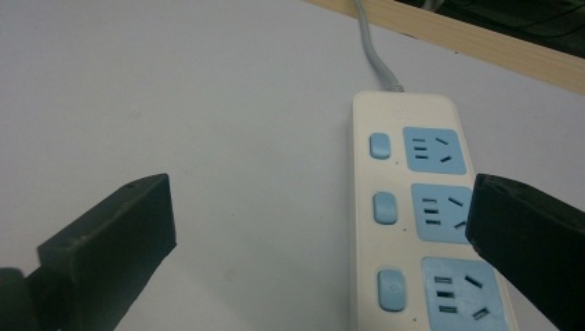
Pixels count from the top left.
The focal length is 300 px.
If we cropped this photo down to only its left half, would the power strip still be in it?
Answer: no
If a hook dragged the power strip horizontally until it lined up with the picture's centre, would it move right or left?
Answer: left
